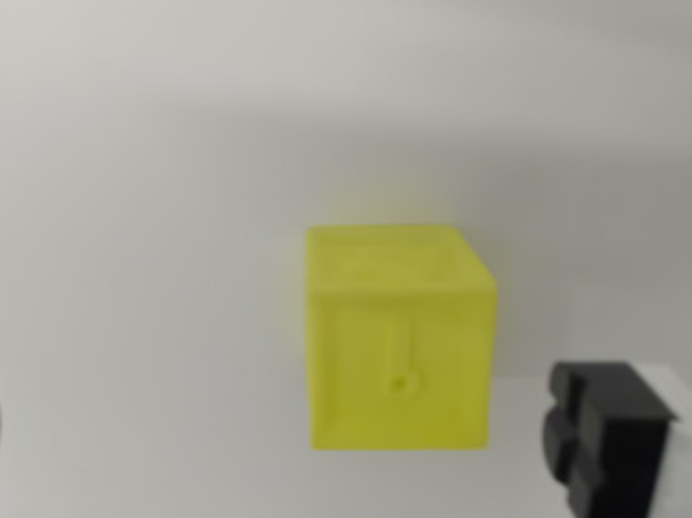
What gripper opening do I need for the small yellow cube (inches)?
2.1 inches.
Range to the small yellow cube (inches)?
8.0 inches.
